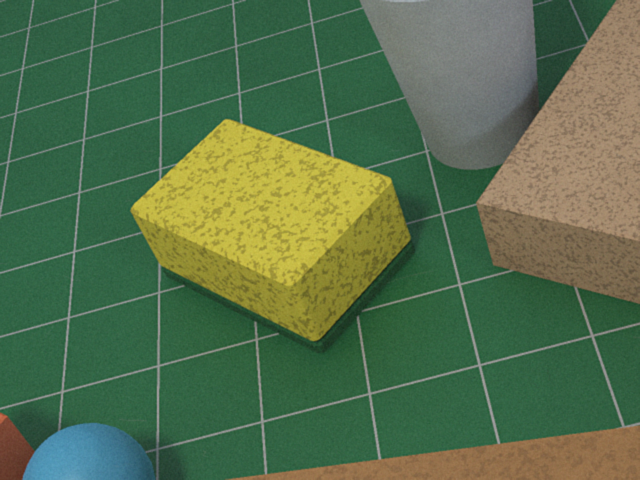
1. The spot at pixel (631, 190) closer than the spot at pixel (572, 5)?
yep
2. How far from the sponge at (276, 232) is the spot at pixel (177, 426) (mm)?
77mm
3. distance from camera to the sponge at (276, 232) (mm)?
425mm
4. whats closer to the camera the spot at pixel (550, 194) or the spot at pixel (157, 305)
the spot at pixel (550, 194)
